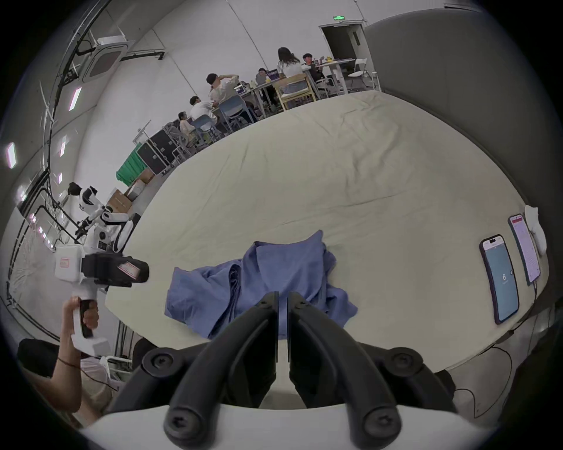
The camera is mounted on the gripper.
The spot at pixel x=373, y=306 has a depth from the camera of 0.212 m.
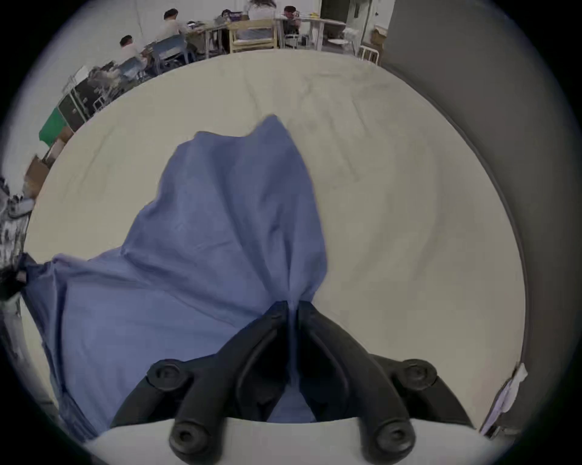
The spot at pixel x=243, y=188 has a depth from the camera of 0.186 m.
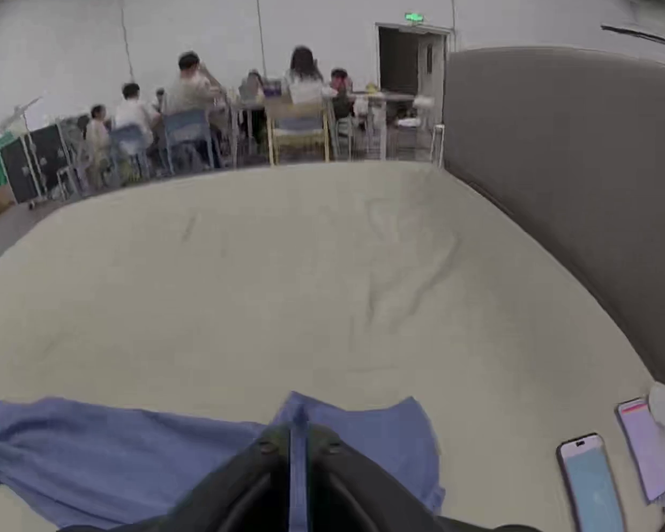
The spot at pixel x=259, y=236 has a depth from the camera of 0.721 m.
